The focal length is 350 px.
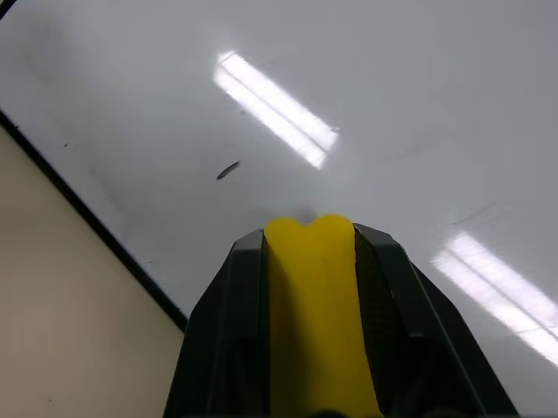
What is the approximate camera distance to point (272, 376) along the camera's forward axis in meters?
0.081

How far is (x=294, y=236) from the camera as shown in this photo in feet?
0.312

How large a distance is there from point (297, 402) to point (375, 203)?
68mm

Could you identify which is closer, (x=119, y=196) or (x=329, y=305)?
(x=329, y=305)

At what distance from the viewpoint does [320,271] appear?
0.090 meters

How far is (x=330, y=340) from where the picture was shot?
83 millimetres

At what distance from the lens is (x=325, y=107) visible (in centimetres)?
12.6

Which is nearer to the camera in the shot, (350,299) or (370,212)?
(350,299)

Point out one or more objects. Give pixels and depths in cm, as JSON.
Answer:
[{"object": "small yellow eraser", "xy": [313, 298], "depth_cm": 8.7}]

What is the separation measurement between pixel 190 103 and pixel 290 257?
0.258 ft

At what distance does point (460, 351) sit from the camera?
0.061 meters

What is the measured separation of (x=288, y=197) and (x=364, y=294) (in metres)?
0.052

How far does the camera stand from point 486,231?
11.1cm

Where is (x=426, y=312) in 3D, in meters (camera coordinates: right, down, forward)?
(0.028, 0.020, 0.066)

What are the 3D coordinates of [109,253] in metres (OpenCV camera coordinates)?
(-0.064, 0.017, 0.130)

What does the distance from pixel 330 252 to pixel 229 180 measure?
0.176ft

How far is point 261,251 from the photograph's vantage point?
0.081 m
